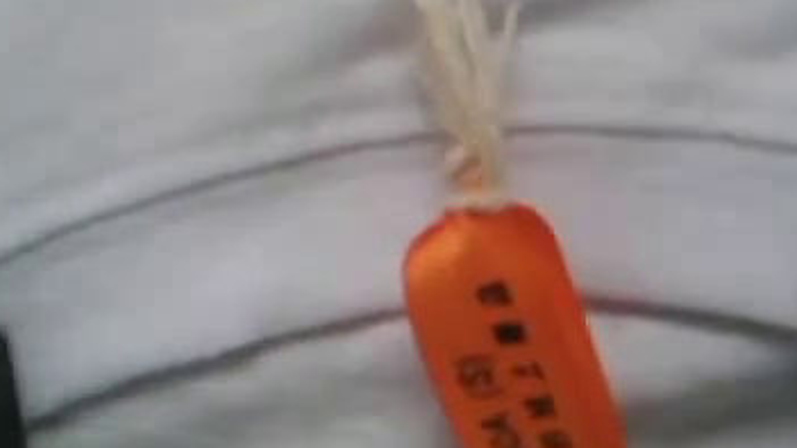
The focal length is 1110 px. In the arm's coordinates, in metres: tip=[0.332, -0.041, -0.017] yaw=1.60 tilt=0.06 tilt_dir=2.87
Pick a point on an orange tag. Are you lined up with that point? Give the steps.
Orange tag: pixel (525, 392)
Going straight down, the gripper lands at: (456, 409)
Error right in the picture ~ 0.005 m
Error up in the picture ~ 0.011 m
Picture right, in the arm's axes = (cos(yaw), sin(yaw)) = (cos(1.60), sin(1.60)) = (-0.029, 1.000)
Picture up, in the arm's axes = (-sin(yaw), cos(yaw)) = (-1.000, -0.029)
Move = error right * picture right + error up * picture up = 0.005 * (-0.029, 1.000) + 0.011 * (-1.000, -0.029) = (-0.011, 0.005) m
New position = tip + move = (0.332, -0.041) + (-0.011, 0.005) = (0.321, -0.036) m
Distance to move = sqrt((-0.011)**2 + 0.005**2) = 0.012 m
Lined up (within 0.02 m)? 0.012 < 0.02, so yes
